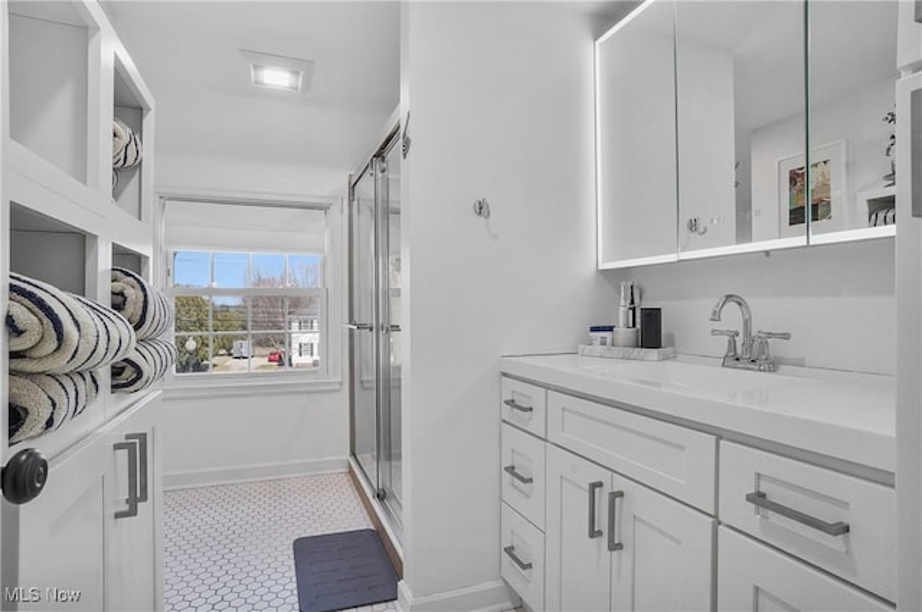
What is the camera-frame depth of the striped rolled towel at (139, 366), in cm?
120.1
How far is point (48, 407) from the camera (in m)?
0.710
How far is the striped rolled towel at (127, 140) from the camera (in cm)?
134.2
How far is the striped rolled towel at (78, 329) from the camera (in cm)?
68.9
